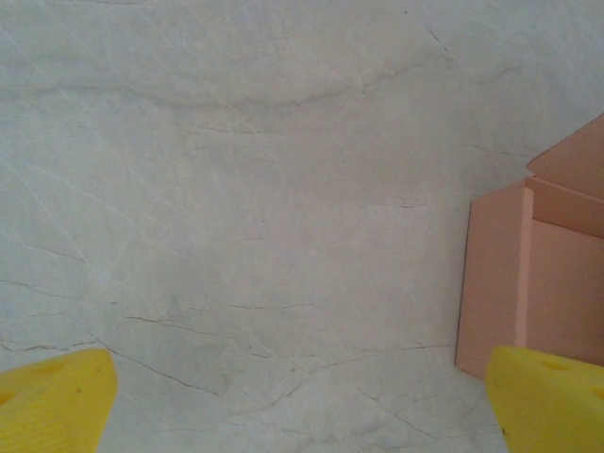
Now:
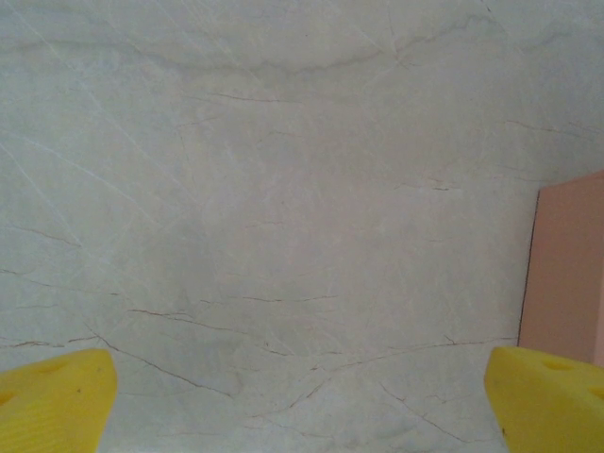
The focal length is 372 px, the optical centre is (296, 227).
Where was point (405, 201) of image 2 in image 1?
[374, 218]
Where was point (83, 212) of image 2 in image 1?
[87, 232]
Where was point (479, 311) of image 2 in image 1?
[446, 317]
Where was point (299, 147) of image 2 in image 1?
[277, 172]
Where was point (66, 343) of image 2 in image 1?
[70, 347]
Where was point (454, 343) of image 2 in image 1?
[423, 346]
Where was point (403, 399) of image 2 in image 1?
[376, 398]
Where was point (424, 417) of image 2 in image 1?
[396, 415]
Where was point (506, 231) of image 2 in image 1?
[468, 244]
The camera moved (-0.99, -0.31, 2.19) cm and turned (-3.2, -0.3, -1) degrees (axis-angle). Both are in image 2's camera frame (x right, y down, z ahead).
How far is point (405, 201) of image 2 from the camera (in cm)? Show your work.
Same point in image 1: (374, 218)
Lens distortion: small
Without the rotation = (374, 218) rotated by (3.2, 0.3, 1) degrees = (377, 199)
Shift in x = 377 - 405 = -28 px
Pixels from centre = 377 - 296 = 81 px
Depth = (focal length * move right - pixels from centre * move ahead) / shift = (372 * (-0.99) - 81 * 2.19) / (-28) = (-368.28 - 177.39) / (-28) = -545.67 / (-28) = 19.5 cm
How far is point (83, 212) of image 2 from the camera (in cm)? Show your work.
Same point in image 1: (87, 232)
Lens distortion: small
Without the rotation = (87, 232) rotated by (3.2, 0.3, 1) degrees = (89, 208)
Shift in x = 89 - 83 = 6 px, too small to triangulate
Estimated depth ~ 14.6 cm
